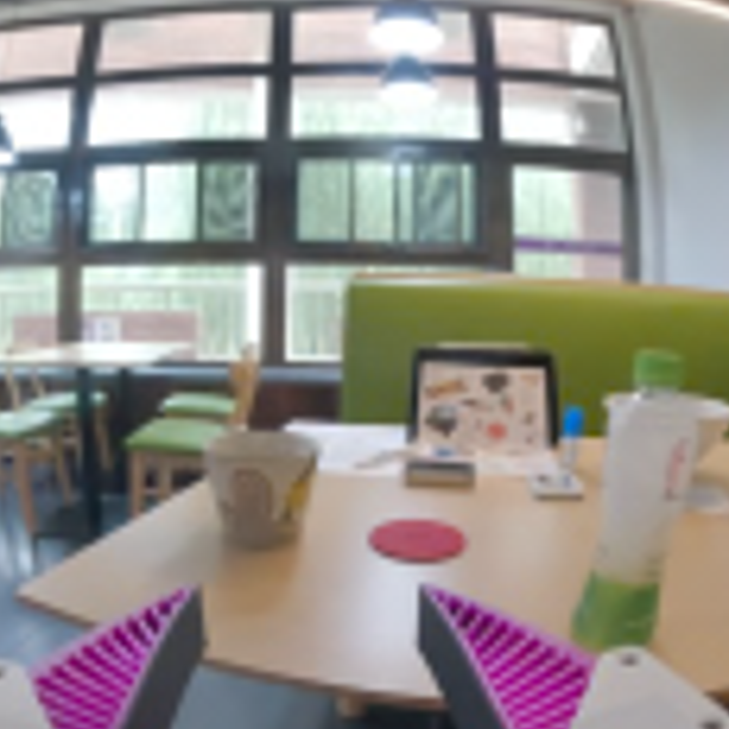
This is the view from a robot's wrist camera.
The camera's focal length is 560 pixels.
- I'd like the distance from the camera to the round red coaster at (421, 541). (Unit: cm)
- Its depth is about 47.7 centimeters.
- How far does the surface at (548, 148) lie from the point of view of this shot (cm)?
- The surface at (548, 148) sits about 284.8 centimeters away.
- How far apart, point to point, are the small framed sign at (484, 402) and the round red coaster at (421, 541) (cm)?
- Around 41.5 centimeters.
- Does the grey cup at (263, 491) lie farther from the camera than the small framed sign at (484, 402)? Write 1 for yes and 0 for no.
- 0
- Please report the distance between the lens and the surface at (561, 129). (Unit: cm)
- Estimated at 284.3 centimeters.
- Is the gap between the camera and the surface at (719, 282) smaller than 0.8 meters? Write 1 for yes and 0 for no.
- 0
